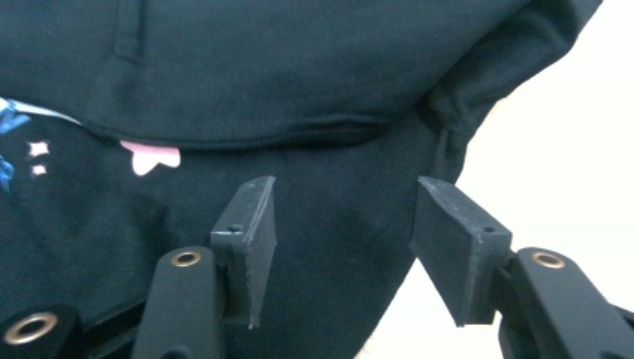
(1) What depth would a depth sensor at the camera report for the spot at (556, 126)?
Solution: 0.175 metres
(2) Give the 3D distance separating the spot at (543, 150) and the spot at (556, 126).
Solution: 0.019 metres
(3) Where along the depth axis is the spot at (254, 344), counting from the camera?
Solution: 0.101 metres
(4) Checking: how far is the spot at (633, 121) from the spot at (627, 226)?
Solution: 0.065 metres
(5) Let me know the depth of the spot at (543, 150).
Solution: 0.168 metres
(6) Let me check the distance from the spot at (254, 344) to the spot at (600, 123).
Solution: 0.209 metres
